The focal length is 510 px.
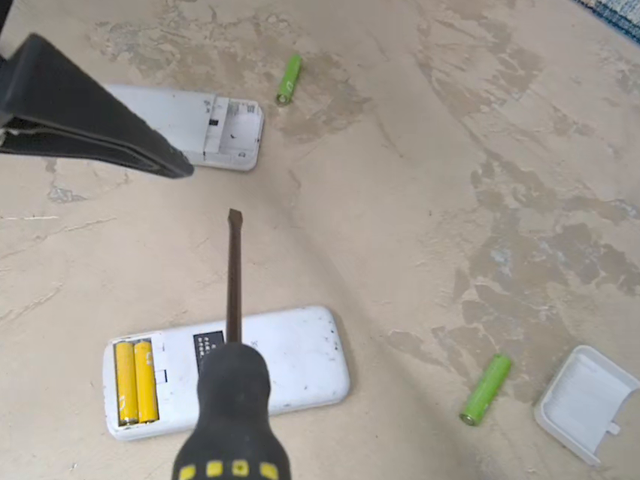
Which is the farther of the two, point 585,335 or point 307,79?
point 307,79

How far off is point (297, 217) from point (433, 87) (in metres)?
0.164

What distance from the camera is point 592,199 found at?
1.306ft

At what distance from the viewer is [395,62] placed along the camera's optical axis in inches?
17.57

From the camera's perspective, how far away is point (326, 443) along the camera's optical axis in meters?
0.276

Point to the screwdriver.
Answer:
(232, 396)

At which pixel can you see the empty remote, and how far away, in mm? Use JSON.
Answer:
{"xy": [227, 132], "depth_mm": 367}

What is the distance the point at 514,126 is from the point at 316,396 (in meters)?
0.261

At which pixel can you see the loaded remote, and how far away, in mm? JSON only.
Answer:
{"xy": [292, 364], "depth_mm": 277}

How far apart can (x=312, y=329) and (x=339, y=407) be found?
4.4 centimetres

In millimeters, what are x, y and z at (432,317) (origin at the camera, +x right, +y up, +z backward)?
(66, -46, -328)

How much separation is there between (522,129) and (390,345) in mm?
204

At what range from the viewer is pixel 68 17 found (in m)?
0.424

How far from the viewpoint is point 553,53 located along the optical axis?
0.477 m

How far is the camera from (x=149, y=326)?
0.293 metres

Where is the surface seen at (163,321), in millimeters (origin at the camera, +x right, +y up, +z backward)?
(-96, -47, -296)

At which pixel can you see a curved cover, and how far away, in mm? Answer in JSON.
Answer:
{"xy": [586, 399], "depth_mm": 312}

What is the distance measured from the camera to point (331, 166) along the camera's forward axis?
1.244 feet

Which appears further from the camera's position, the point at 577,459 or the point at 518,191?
the point at 518,191

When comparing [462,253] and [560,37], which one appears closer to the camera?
[462,253]

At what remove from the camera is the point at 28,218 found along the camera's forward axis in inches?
12.47
